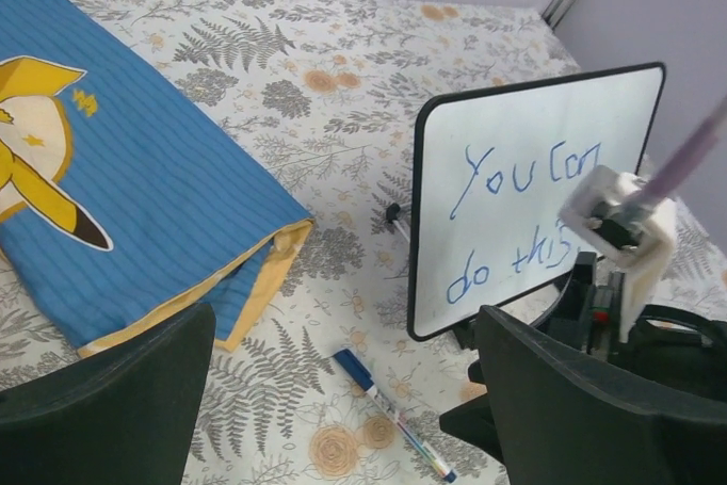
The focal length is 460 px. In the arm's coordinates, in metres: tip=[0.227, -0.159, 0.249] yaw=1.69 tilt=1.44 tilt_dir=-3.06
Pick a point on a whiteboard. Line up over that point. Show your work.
Whiteboard: pixel (510, 141)
Where the gripper would land: (260, 444)
Gap right in the picture ≈ 0.151 m
Gap up in the picture ≈ 0.204 m
Picture right, in the arm's axes = (cos(yaw), sin(yaw)) = (cos(1.69), sin(1.69)) = (-0.119, 0.993)
Picture up, in the arm's axes = (-sin(yaw), cos(yaw)) = (-0.993, -0.119)
Move = gap right × picture right + gap up × picture up = 0.151 × (-0.119, 0.993) + 0.204 × (-0.993, -0.119) = (-0.221, 0.126) m
Goal = tip + move = (0.227, -0.159) + (-0.221, 0.126) = (0.006, -0.033) m
Distance to move = √((-0.221)² + 0.126²) = 0.254 m
Already lined up (within 0.02 m)? 0.254 ≥ 0.02, so no
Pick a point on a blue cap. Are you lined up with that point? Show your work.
Blue cap: pixel (343, 356)
Where the gripper would land: (260, 444)
Gap right in the picture ≈ 0.061 m
Gap up in the picture ≈ 0.073 m
Picture right, in the arm's axes = (cos(yaw), sin(yaw)) = (cos(1.69), sin(1.69)) = (-0.119, 0.993)
Picture up, in the arm's axes = (-sin(yaw), cos(yaw)) = (-0.993, -0.119)
Move = gap right × picture right + gap up × picture up = 0.061 × (-0.119, 0.993) + 0.073 × (-0.993, -0.119) = (-0.080, 0.052) m
Goal = tip + move = (0.227, -0.159) + (-0.080, 0.052) = (0.147, -0.107) m
Distance to move = √((-0.080)² + 0.052²) = 0.095 m
Lined up (within 0.02 m)? 0.095 ≥ 0.02, so no
